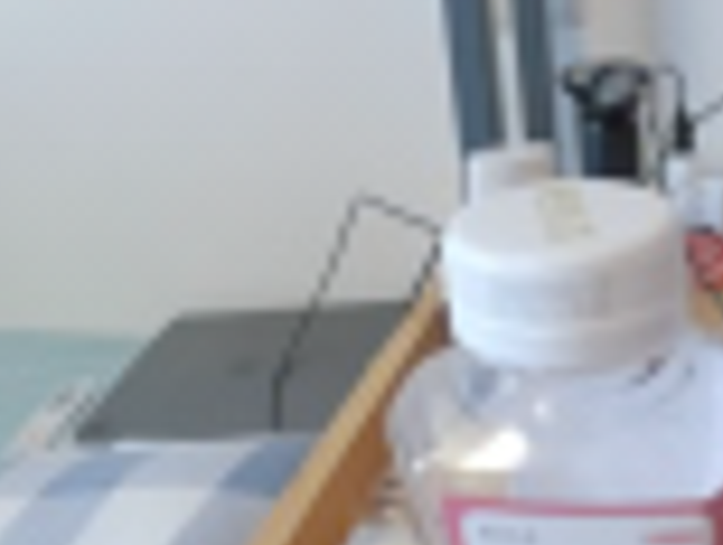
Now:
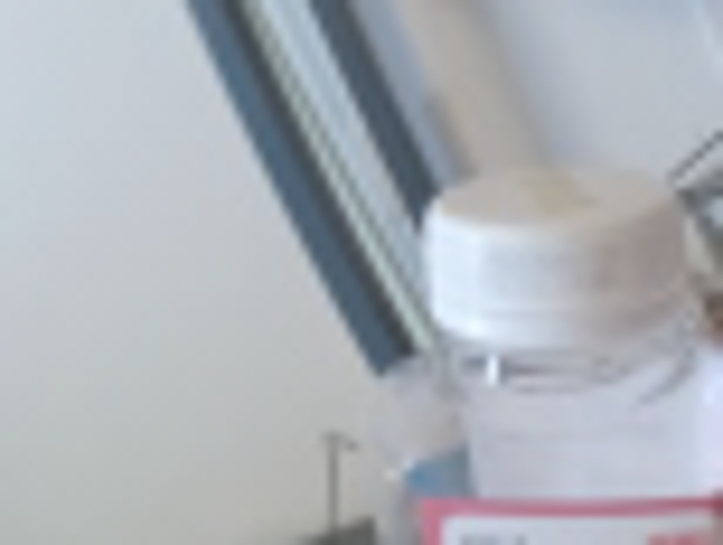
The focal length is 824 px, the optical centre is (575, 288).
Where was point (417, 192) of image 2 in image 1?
[529, 15]
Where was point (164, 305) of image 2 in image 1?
[232, 39]
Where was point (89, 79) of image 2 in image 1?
out of view
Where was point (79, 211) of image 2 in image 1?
out of view
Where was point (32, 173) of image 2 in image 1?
out of view
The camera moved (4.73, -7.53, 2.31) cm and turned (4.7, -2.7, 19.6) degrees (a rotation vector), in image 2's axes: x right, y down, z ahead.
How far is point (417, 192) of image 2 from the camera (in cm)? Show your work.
In image 1: (529, 15)
Lens distortion: too large to triangulate
Estimated depth ~ 59.4 cm
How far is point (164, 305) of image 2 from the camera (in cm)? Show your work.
In image 1: (232, 39)
Lens distortion: too large to triangulate
Estimated depth ~ 70.4 cm
